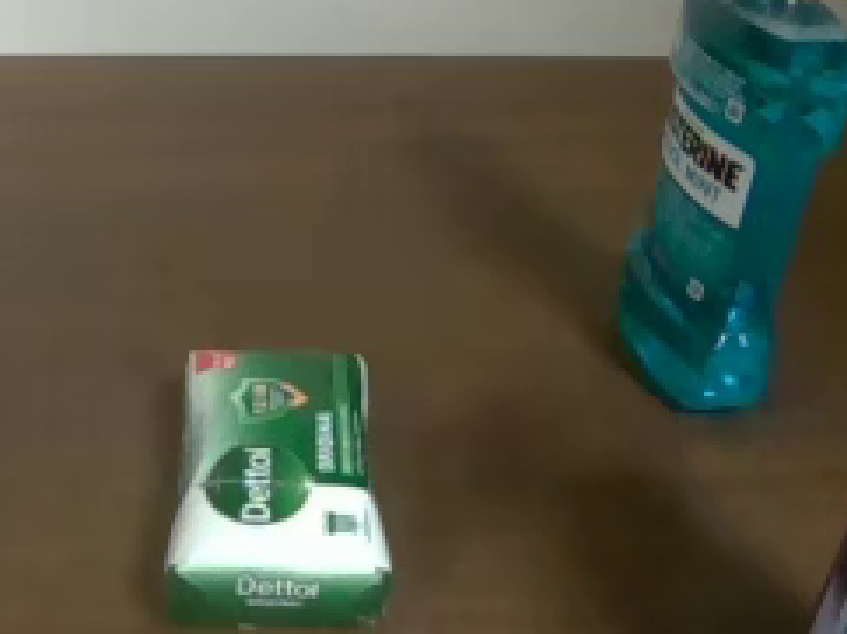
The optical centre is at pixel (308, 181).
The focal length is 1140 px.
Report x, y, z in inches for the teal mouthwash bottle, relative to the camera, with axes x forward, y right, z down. (12.9, 5.2, -1.4)
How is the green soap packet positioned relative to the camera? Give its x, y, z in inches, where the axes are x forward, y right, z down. (11.2, -0.3, 3.8)
